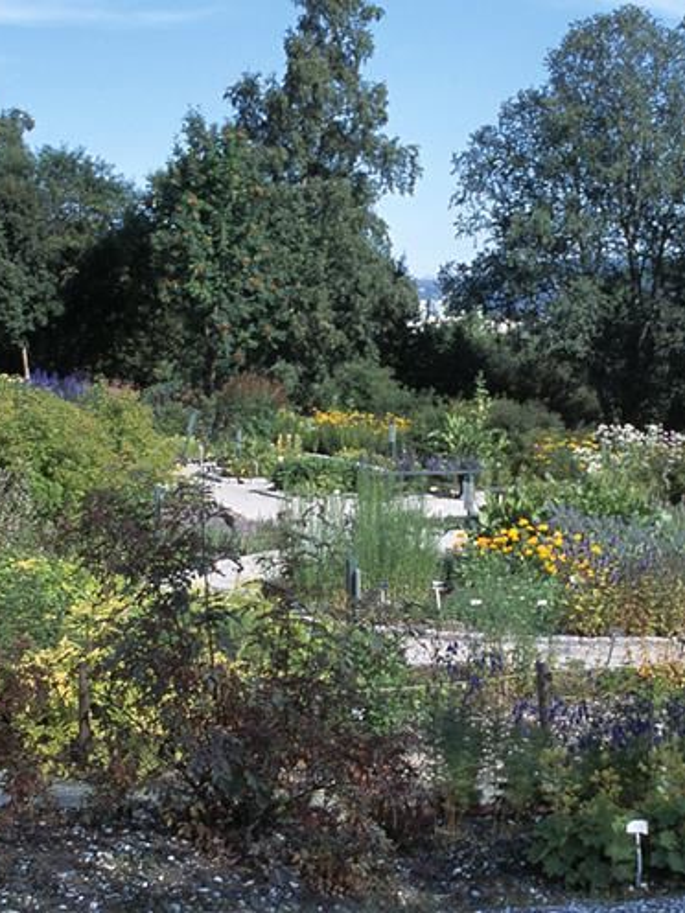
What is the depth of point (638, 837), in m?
5.926
